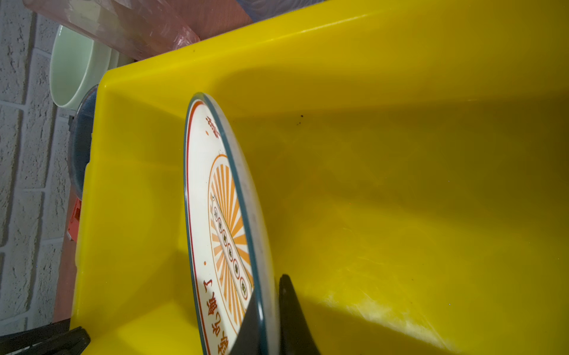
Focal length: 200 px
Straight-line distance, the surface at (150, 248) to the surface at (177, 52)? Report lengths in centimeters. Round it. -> 19 cm
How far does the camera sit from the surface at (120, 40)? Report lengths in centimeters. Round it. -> 21 cm
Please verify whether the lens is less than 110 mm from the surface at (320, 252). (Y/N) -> N
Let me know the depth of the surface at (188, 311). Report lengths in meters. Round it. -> 0.22 m
